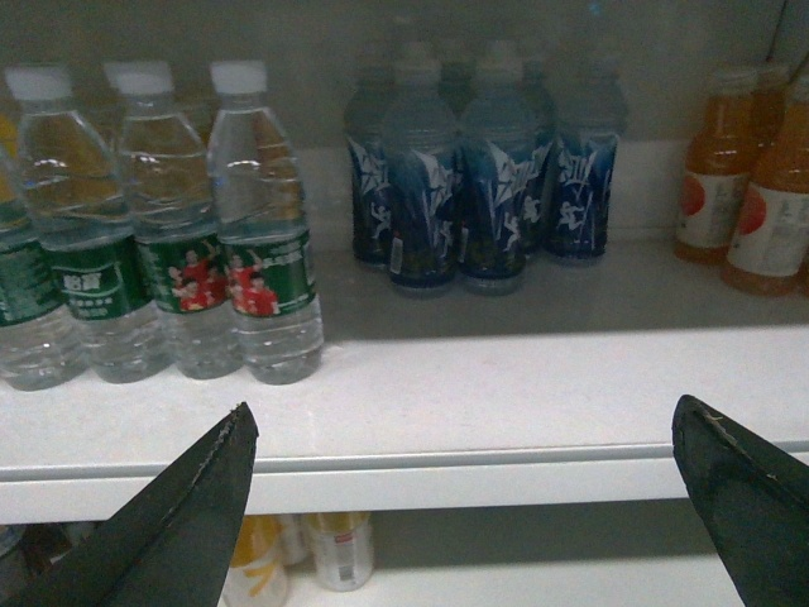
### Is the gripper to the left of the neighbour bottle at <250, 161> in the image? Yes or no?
No

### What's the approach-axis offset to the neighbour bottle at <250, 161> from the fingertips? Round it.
25 cm

